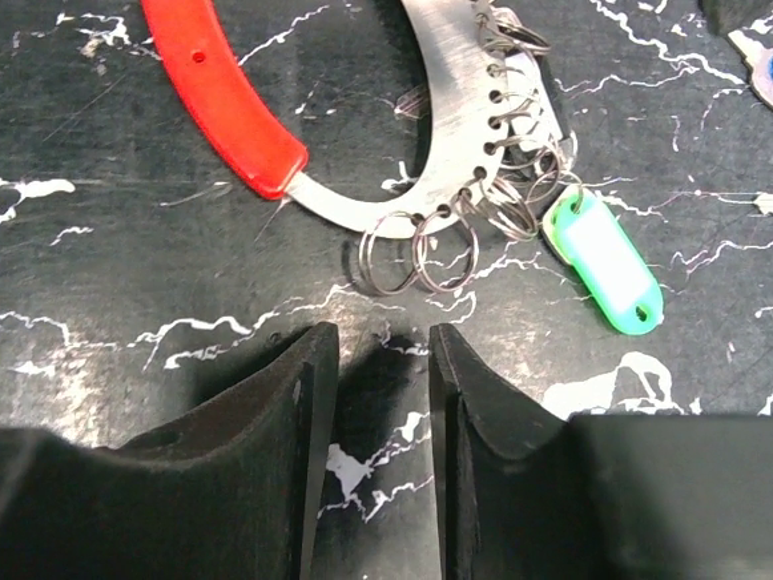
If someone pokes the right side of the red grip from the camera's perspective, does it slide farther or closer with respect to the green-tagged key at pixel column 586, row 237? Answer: Farther.
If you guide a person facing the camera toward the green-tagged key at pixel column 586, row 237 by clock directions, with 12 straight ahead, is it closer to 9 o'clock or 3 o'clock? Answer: 9 o'clock.
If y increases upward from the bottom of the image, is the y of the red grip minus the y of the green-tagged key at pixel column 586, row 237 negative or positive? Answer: Positive.
